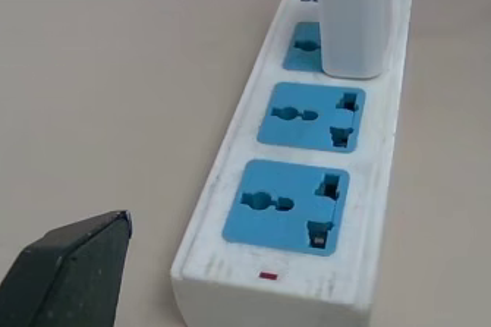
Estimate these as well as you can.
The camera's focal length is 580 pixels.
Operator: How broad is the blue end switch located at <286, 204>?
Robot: 32 mm.
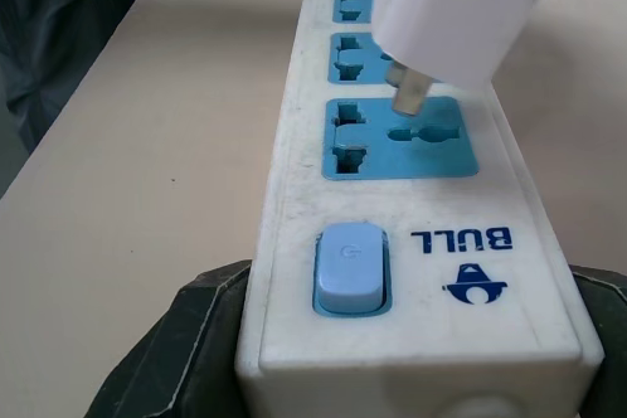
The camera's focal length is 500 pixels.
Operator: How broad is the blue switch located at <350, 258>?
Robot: 10 mm.
